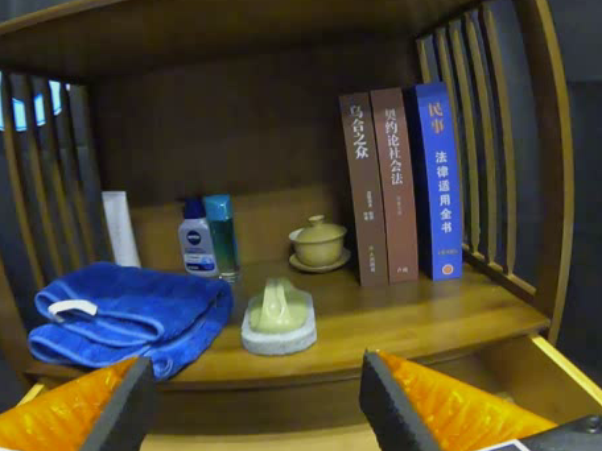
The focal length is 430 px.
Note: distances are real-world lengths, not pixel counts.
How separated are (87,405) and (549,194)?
386 mm

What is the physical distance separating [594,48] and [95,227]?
1024 mm

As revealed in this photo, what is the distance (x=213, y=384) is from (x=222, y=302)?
0.468 ft

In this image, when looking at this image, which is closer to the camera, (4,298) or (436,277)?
(4,298)

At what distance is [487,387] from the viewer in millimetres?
447

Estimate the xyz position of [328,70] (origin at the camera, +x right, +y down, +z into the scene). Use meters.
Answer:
(0.045, -0.269, 0.619)

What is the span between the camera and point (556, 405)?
1.038ft

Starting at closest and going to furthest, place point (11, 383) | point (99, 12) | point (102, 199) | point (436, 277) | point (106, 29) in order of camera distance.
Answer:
point (99, 12) < point (106, 29) < point (436, 277) < point (102, 199) < point (11, 383)

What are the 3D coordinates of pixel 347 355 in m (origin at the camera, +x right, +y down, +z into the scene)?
(0.045, 0.139, 0.385)

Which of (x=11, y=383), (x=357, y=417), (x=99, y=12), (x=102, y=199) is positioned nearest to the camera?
(x=99, y=12)

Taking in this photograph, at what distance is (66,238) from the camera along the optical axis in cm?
51.8

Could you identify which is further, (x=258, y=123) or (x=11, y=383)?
(x=11, y=383)

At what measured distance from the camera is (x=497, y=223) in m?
0.487

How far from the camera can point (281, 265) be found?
2.179 ft

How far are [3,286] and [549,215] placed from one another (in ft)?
1.720

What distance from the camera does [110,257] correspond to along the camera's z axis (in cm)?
60.9

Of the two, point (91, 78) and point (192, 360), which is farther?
point (91, 78)

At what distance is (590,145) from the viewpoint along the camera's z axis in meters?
0.761

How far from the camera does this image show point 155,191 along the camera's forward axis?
66.8cm

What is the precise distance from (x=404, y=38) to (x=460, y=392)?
62.4 cm

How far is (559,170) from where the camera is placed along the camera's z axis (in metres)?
0.327

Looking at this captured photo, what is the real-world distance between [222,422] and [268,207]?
0.377 metres

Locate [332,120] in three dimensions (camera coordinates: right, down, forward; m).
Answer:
(0.049, -0.182, 0.641)
